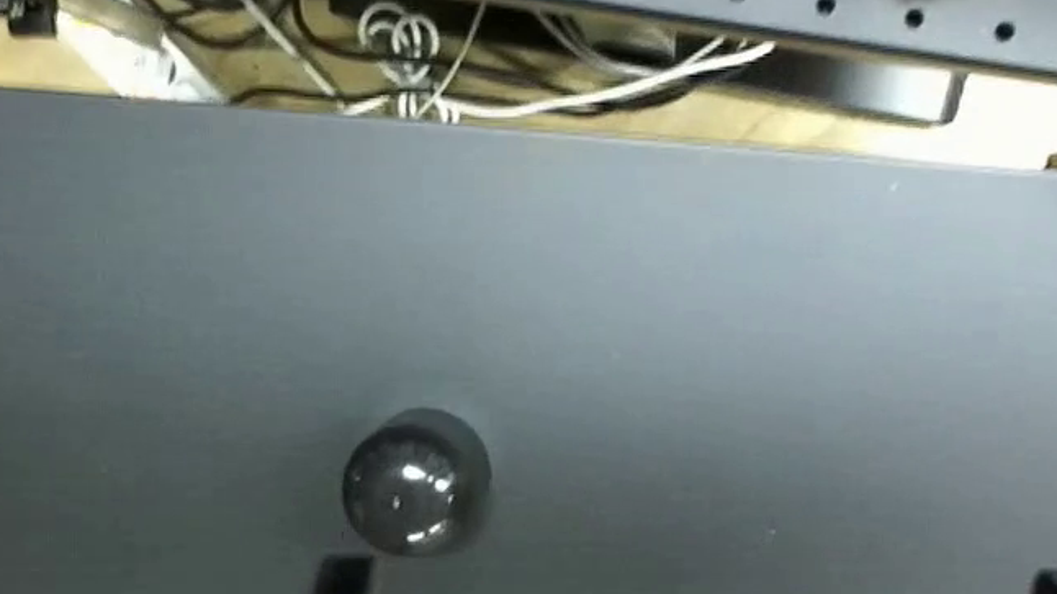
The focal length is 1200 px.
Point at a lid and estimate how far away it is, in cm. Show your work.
Pixel: (418, 485)
Edge pixels: (342, 482), (490, 482)
Size in pixels = 490 - 342 = 148 px
Physical size: about 5.7 cm
Distance from the camera = focal length * physical size / size in pixels = 1200 * 5.7 / 148 = 46.2 cm
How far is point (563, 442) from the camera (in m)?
0.485
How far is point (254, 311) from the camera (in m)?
0.491
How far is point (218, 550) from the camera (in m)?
0.518
